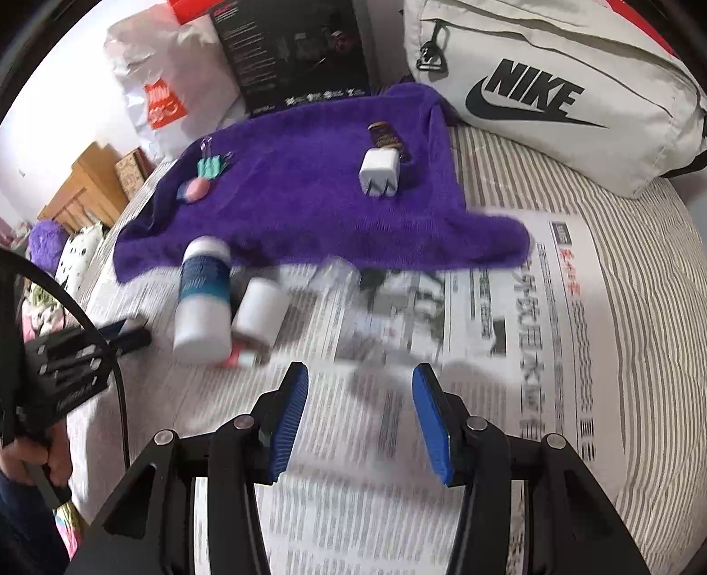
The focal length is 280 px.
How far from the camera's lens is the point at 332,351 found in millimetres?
157

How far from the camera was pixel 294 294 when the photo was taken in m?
0.184

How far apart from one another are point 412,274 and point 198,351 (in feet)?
0.454

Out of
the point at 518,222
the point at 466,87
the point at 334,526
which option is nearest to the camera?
the point at 334,526

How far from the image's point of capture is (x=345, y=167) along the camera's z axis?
0.241 meters

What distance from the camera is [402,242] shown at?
0.503 ft

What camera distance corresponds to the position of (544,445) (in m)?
0.058

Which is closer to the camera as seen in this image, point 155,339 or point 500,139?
point 155,339

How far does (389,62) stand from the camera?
34.5 centimetres

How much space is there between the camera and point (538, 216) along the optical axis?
16.9 cm

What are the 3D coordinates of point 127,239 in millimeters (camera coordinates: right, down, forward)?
(-255, -57, 232)

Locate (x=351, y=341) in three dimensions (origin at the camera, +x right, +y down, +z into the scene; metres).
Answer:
(-0.001, 0.031, 0.158)

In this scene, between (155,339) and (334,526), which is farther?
(155,339)

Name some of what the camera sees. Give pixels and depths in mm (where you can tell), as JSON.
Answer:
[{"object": "striped bed sheet", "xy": [633, 308]}, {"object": "bottle", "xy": [203, 294], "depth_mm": 144}]

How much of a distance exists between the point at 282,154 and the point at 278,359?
0.762 ft

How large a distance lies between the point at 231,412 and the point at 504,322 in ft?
0.562

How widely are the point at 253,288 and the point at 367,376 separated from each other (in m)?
0.083

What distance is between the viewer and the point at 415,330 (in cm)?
15.3
